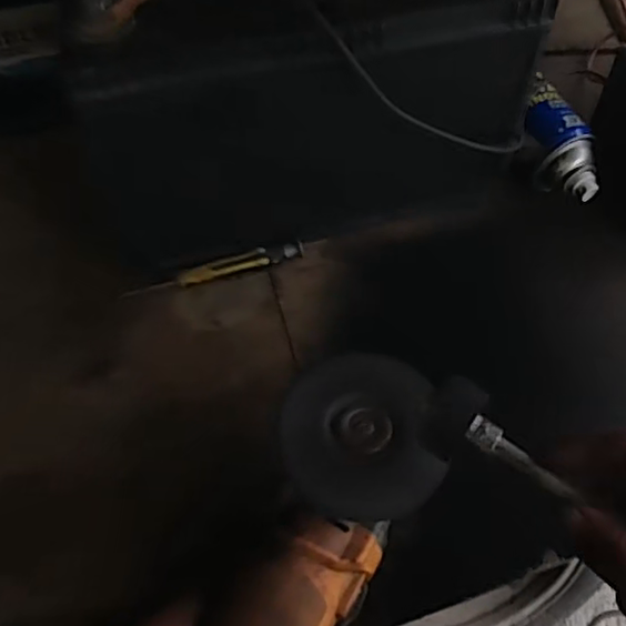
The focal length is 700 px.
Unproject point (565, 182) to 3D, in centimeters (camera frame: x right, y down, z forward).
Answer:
(20.7, -10.7, 54.8)

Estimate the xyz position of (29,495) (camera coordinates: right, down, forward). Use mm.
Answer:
(-173, 110, 457)

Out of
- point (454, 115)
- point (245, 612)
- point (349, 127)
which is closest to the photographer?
point (245, 612)

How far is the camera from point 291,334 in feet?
1.726

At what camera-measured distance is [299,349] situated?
522 millimetres

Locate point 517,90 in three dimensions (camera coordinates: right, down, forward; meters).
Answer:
(0.143, -0.156, 0.466)

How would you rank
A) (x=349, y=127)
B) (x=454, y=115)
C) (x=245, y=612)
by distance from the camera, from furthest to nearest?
1. (x=349, y=127)
2. (x=454, y=115)
3. (x=245, y=612)

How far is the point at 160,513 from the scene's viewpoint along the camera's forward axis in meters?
0.462

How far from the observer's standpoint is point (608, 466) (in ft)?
1.050

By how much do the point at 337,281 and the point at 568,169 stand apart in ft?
0.689

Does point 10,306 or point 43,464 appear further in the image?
point 10,306

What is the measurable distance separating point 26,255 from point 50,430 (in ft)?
0.549

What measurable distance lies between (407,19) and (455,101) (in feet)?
0.214

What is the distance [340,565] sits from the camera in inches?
14.92

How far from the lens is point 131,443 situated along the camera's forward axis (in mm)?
482

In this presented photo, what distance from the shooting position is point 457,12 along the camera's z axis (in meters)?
0.409

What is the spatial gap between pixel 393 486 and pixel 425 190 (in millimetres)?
259

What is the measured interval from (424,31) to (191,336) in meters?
0.271

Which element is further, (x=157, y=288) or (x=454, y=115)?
(x=157, y=288)

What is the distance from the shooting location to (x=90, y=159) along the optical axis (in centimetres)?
51.3

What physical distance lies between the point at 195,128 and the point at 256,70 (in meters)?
0.062

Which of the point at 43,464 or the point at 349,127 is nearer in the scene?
the point at 43,464

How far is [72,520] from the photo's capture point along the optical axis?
455 mm
